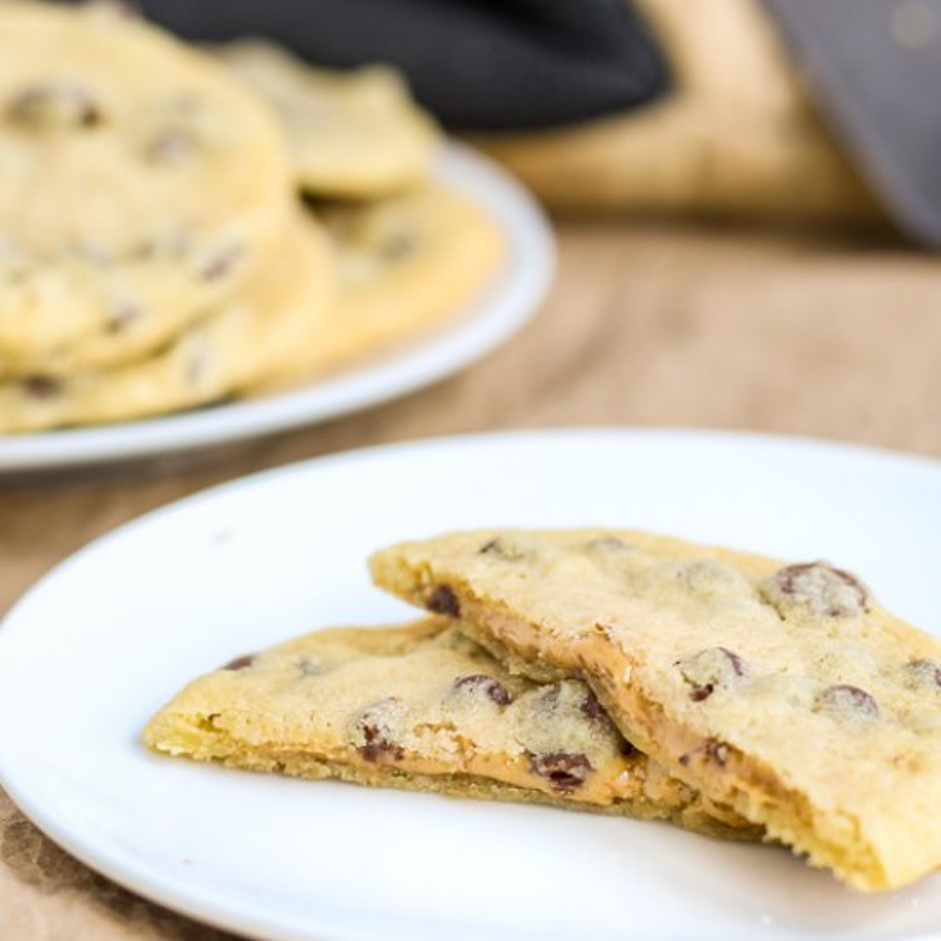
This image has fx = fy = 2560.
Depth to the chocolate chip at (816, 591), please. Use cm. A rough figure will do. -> 32 centimetres
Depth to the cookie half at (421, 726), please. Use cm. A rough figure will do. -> 31 centimetres
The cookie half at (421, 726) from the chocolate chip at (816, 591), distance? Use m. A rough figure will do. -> 0.05 metres
